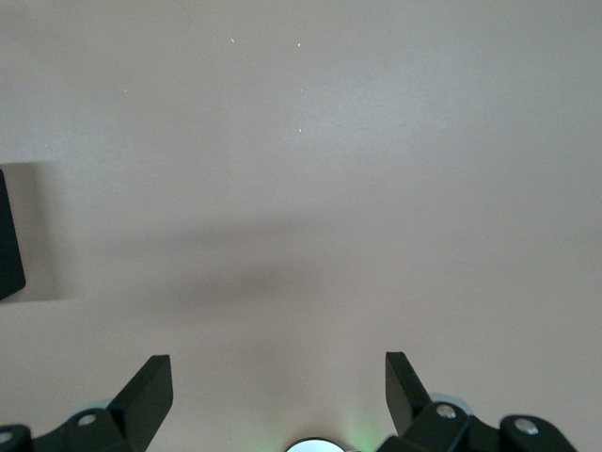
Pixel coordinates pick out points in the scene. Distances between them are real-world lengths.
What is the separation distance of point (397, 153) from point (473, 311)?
318 millimetres

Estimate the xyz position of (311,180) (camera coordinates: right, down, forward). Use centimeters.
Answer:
(1.4, -8.1, 62.6)

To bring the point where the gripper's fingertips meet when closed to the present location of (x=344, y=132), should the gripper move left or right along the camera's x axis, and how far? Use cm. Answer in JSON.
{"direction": "right", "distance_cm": 8.0}

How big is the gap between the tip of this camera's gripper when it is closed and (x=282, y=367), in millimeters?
567

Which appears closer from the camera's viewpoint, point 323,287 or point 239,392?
point 323,287

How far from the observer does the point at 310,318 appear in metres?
0.671

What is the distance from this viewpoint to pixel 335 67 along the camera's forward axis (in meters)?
0.592

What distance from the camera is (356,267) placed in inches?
25.65

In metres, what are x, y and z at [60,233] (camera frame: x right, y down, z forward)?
(-0.441, 0.010, 0.656)

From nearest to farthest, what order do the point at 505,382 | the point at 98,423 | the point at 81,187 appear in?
the point at 98,423 → the point at 81,187 → the point at 505,382

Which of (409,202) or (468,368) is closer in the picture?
(409,202)

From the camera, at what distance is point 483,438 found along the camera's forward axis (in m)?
0.100

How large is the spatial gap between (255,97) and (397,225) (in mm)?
325

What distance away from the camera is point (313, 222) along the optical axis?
639 mm

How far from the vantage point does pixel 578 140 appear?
1.973ft

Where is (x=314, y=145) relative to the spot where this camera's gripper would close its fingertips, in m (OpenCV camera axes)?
(0.030, -0.198, 0.452)

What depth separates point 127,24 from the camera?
0.589 meters

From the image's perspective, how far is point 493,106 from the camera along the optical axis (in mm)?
596

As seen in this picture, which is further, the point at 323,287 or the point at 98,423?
the point at 323,287

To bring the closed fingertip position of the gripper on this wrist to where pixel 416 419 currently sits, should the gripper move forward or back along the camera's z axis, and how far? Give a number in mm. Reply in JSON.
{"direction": "back", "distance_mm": 57}

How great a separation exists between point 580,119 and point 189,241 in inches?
27.36

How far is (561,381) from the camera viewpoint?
26.75 inches

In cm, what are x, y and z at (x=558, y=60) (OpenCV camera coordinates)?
(41.1, -26.8, 58.1)

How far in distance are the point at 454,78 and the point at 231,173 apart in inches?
15.81

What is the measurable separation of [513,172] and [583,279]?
23.6 centimetres

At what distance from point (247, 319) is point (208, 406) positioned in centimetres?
20.1

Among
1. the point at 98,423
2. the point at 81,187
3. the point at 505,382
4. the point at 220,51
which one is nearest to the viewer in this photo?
the point at 98,423
